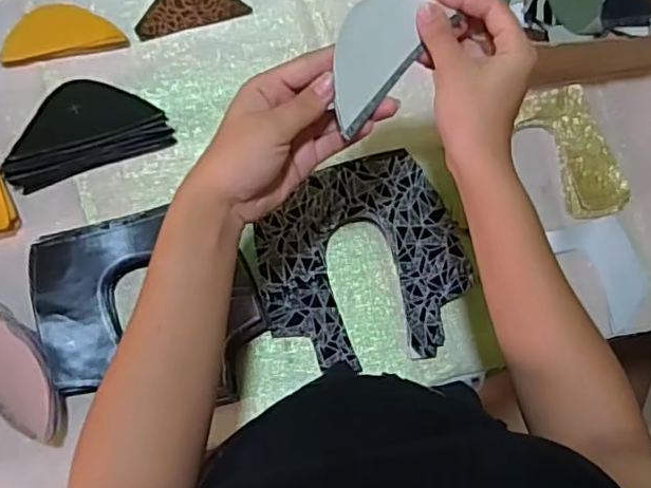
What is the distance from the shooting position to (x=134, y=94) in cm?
63.9

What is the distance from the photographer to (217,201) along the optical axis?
404 millimetres

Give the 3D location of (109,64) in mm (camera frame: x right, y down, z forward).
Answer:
(-200, -163, 652)

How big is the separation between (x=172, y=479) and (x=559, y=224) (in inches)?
17.82

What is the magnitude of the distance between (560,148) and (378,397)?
33.2 centimetres

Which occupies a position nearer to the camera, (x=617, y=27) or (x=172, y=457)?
(x=172, y=457)

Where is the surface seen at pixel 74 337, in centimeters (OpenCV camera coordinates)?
(-21.6, 8.5, 56.7)

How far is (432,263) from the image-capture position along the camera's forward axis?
597 mm

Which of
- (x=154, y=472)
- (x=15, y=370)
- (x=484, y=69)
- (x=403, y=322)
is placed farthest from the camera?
(x=403, y=322)

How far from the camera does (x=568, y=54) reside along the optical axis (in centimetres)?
64.9

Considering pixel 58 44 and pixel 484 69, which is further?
pixel 58 44

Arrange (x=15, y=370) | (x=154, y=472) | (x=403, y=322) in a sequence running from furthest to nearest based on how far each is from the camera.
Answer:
(x=403, y=322), (x=15, y=370), (x=154, y=472)

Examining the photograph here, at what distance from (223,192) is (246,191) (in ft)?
0.048

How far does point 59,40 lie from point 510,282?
0.495 meters

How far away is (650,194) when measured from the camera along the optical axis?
634mm

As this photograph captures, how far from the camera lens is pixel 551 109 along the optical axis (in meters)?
0.636

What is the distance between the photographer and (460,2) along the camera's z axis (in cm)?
41.9

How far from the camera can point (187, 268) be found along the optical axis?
40.0 cm

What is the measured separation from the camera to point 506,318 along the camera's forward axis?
0.408 meters

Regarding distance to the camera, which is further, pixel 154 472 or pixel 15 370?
pixel 15 370

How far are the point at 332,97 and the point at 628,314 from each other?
1.280ft

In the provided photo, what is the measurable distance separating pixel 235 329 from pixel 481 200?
0.269 meters

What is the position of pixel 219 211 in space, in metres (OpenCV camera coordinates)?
(-0.064, -0.017, 0.407)
